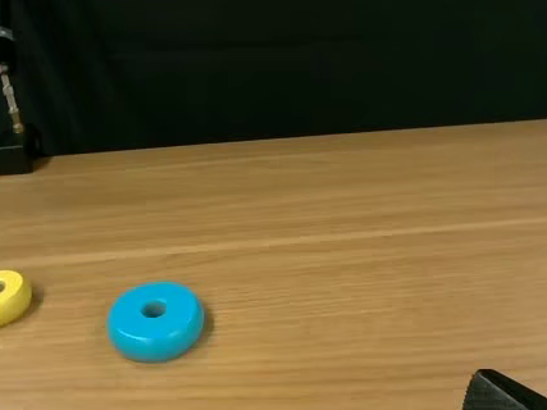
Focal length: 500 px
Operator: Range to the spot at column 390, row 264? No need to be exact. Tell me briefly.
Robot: 396 mm.
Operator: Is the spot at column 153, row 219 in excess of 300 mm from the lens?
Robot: yes
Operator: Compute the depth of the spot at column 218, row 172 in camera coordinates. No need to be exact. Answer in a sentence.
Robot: The spot at column 218, row 172 sits about 547 mm away.
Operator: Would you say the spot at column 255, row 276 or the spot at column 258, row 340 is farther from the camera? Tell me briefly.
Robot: Farther: the spot at column 255, row 276
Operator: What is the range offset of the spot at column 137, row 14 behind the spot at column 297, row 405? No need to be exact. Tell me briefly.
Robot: 357 mm.
